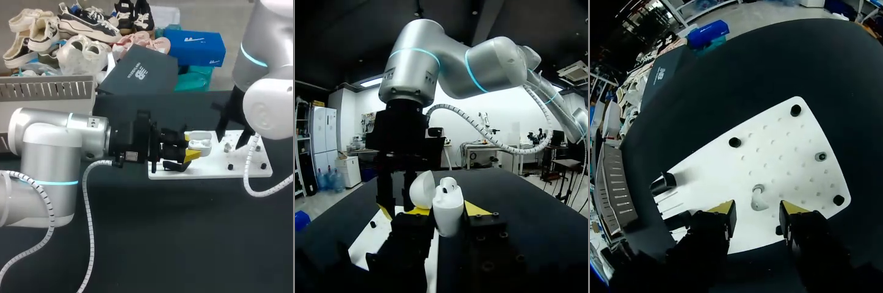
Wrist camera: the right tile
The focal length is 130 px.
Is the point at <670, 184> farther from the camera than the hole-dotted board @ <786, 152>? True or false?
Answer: True
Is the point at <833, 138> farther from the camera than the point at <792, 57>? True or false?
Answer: False
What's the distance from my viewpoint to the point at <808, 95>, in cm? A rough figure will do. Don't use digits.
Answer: Fourteen centimetres
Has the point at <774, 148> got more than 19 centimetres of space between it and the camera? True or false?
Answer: False
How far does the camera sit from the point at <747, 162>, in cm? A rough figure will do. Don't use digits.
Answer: Fifteen centimetres
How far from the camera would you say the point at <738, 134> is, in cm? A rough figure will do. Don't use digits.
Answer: Sixteen centimetres
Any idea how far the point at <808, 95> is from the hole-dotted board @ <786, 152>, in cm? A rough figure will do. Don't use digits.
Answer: Eight centimetres
